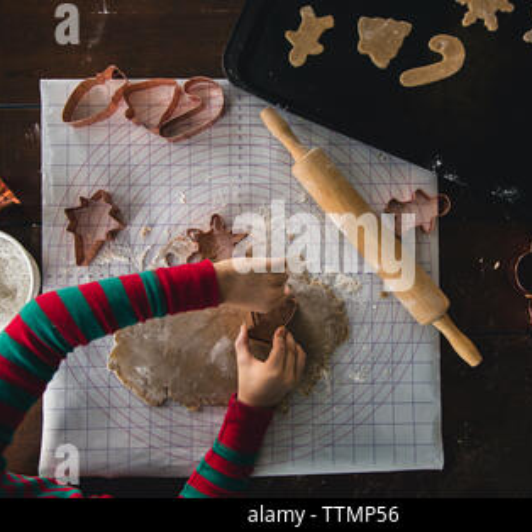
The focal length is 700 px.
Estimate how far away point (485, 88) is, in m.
0.91
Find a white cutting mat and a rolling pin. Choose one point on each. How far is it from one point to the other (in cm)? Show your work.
White cutting mat: pixel (180, 199), depth ~ 91.9 cm
Rolling pin: pixel (356, 205), depth ~ 87.6 cm
Difference across the image ~ 23.0 cm
Depth difference = 91.9 - 87.6 = 4.3 cm
Total distance = sqrt(difference across the image**2 + depth difference**2) = sqrt(23.0**2 + 4.3**2) = 23.4 cm
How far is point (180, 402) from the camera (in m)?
0.91
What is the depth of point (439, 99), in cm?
90.4
